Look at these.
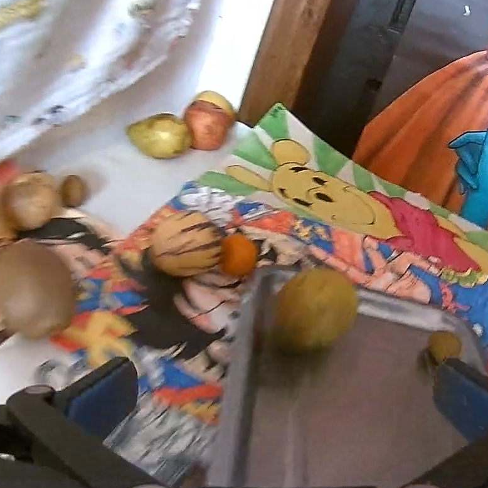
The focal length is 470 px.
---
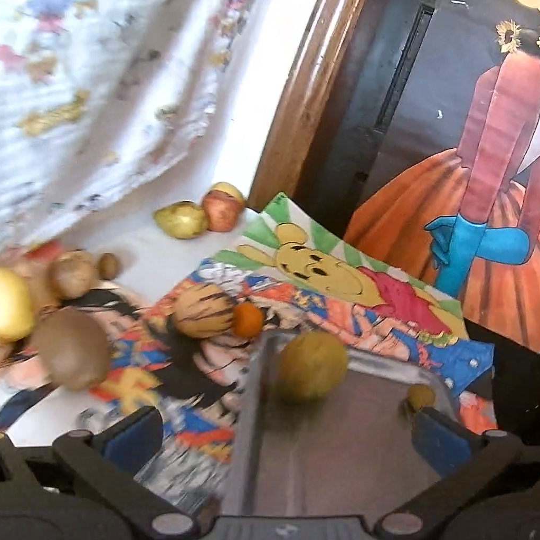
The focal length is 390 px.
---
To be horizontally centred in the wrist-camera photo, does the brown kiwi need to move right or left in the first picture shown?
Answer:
right
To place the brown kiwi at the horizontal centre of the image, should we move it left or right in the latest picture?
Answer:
right
